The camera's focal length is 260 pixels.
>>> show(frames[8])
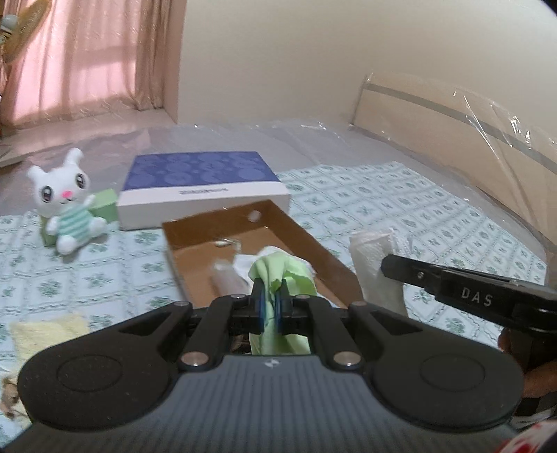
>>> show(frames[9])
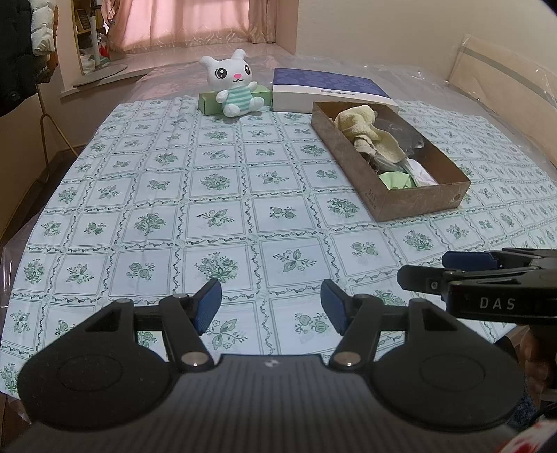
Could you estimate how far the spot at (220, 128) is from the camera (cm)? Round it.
57
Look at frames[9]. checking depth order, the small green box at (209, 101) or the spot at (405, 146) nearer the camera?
spot at (405, 146)
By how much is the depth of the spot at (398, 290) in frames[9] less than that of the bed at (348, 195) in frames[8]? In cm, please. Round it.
38
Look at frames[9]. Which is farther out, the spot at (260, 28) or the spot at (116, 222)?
spot at (260, 28)
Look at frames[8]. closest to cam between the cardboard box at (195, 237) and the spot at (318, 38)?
cardboard box at (195, 237)
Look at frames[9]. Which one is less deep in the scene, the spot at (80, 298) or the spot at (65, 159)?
spot at (80, 298)
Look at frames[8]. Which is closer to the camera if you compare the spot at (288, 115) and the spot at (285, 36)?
spot at (285, 36)
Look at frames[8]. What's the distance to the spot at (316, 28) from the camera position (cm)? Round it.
121
